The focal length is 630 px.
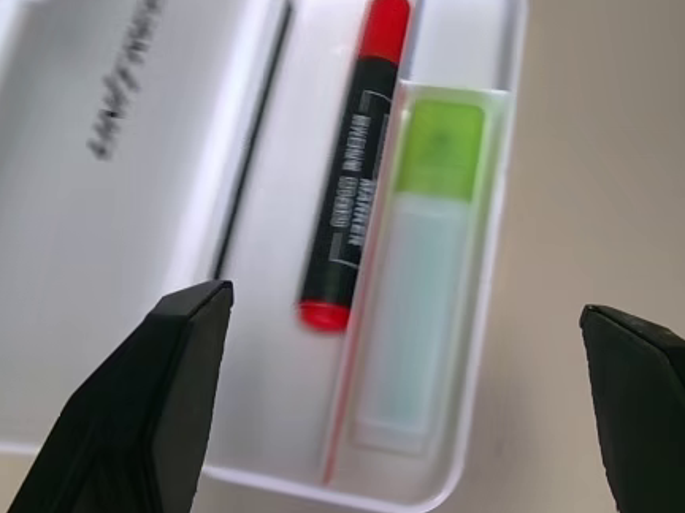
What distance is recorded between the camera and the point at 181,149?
7.75 inches

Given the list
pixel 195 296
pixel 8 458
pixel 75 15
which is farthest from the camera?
pixel 8 458

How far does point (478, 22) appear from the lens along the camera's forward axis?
0.760 ft

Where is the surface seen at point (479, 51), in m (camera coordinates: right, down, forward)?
(0.050, -0.074, 0.228)

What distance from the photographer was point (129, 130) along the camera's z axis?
175 mm

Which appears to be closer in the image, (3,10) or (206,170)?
(3,10)

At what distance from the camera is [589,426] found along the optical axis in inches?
7.11

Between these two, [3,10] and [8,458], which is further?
[8,458]

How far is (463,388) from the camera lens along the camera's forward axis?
0.187 metres

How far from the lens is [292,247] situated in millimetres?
209

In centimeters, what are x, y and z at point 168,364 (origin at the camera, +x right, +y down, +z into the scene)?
(-2.5, 1.6, 9.1)

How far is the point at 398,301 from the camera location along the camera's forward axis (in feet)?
0.649

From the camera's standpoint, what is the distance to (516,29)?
229mm

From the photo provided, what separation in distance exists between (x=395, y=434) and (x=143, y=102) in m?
0.120

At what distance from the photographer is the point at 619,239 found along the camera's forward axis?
0.199m

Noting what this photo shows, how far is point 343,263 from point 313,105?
6.7 centimetres

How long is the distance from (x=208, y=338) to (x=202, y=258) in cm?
9.4

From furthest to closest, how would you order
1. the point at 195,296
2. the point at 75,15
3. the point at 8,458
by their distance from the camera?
the point at 8,458
the point at 75,15
the point at 195,296

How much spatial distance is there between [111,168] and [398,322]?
0.309ft

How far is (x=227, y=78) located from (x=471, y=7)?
3.70 inches

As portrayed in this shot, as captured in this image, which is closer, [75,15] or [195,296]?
[195,296]

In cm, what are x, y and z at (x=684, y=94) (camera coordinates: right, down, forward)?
(11.8, -5.6, 21.4)

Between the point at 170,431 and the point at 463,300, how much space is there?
12.7cm
